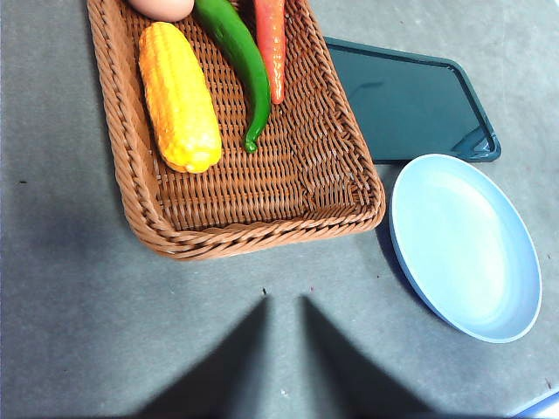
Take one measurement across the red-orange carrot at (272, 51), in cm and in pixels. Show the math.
Physical size ≈ 2.5 cm
Endpoints: (260, 52), (286, 51)
Size in the image = √((286 - 260)² + (52 - 51)²) = 26 px
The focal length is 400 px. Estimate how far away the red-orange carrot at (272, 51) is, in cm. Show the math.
Distance from the camera = focal length × physical size / size in the image = 400 × 2.5 / 26 = 38.5 cm
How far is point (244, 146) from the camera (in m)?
0.340
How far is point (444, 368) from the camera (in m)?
0.357
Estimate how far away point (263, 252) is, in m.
0.324
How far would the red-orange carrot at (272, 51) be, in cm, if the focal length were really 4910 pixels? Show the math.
Distance from the camera = focal length × physical size / size in the image = 4910 × 2.5 / 26 = 472.1 cm
